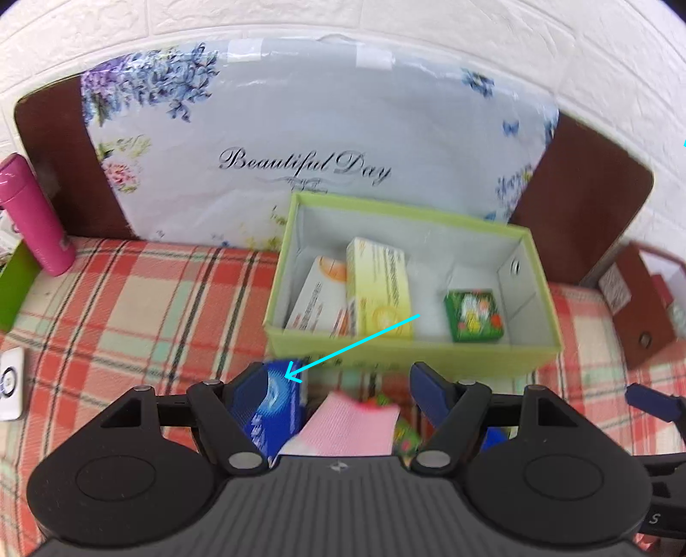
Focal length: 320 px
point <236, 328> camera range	328 millimetres
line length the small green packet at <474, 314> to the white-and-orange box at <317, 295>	179 millimetres
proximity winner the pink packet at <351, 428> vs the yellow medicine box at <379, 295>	The pink packet
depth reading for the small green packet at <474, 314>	340 millimetres
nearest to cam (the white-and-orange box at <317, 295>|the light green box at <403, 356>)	The light green box
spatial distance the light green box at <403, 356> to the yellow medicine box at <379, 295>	82 millimetres
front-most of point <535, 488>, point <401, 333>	Point <535, 488>
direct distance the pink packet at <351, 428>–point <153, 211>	340 millimetres
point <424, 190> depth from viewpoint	312 millimetres
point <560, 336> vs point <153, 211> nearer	Point <560, 336>
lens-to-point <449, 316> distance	350 millimetres
